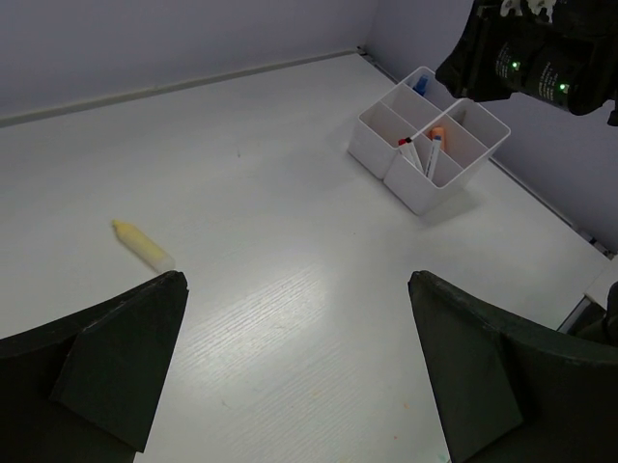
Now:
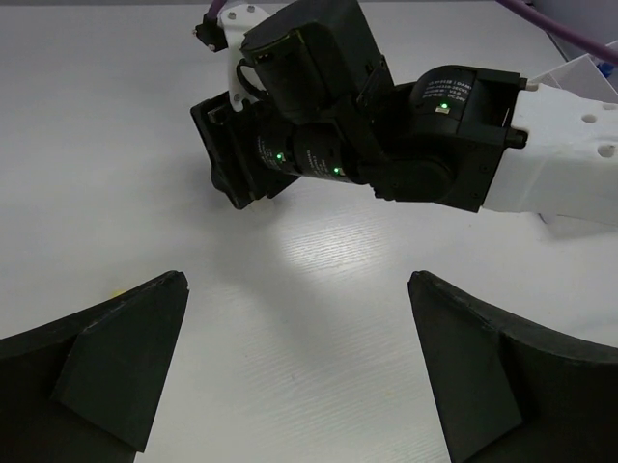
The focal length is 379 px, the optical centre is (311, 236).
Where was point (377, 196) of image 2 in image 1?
moved
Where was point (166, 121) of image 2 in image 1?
[59, 215]
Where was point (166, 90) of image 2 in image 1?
[54, 189]
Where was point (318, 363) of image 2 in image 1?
[244, 385]
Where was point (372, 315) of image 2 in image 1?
[285, 331]
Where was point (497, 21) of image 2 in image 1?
[340, 71]
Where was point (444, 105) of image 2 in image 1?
moved
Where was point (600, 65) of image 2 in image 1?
[415, 86]
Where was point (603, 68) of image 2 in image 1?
[417, 88]
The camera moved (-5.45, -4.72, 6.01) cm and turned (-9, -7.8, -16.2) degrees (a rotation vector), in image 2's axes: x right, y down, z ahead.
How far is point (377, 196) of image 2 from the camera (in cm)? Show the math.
Same point in image 1: it moved, so can't triangulate
Depth by eye ≈ 25.5 cm
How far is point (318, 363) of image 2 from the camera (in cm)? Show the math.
Same point in image 1: (244, 385)
Lens distortion: small
With the camera's turn undone = (244, 385) rotated by (9, 7.8, 16.2) degrees = (269, 303)
Parallax in y = 303 − 363 = -60 px
Pixels from centre = 303 − 236 = 67 px
Depth = (focal length × move down − pixels from centre × move ahead) / parallax = (379 × (-4.72) − 67 × 6.01) / (-60) = (-1788.88 − 402.67) / (-60) = -2191.55 / (-60) = 36.5 cm
